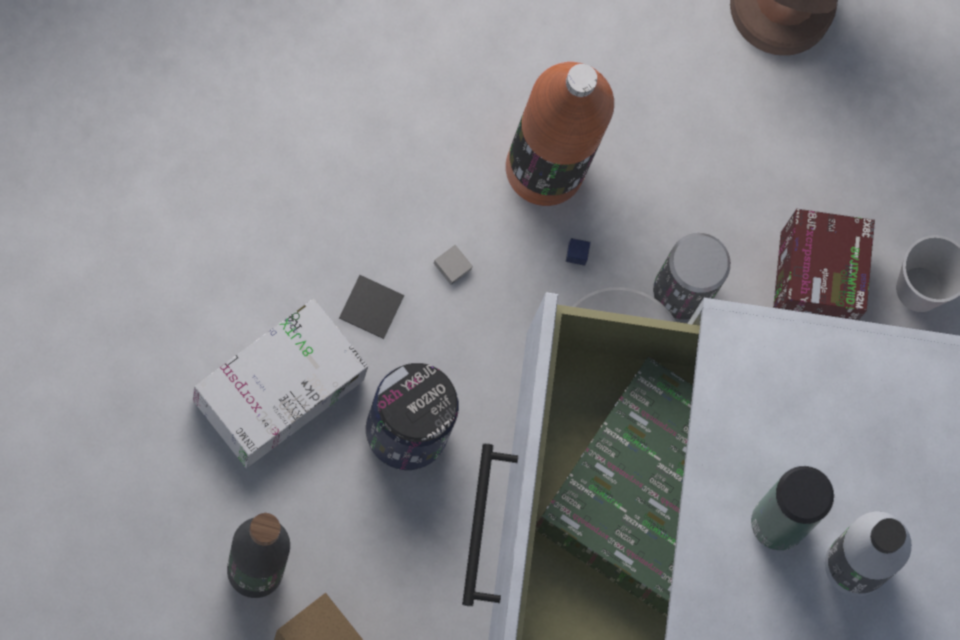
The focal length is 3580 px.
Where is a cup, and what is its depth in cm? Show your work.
Position in the image: (929, 273)
Endpoints: (928, 236), (928, 310)
Size in pixels = 310 - 236 = 74 px
Real size: about 8.0 cm
Distance = focal length * real size / size in pixels = 3580 * 8.0 / 74 = 387.0 cm
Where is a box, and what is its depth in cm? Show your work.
Position in the image: (279, 383)
Endpoints: (216, 430), (342, 335)
Size in pixels = sqrt((342 - 216)^2 + (430 - 335)^2) = 158 px
Real size: about 16.7 cm
Distance = focal length * real size / size in pixels = 3580 * 16.7 / 158 = 378.4 cm
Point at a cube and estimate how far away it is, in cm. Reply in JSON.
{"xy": [578, 251], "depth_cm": 388.1}
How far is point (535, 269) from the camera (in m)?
3.89
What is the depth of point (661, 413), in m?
3.44
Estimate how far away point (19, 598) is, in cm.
374.4
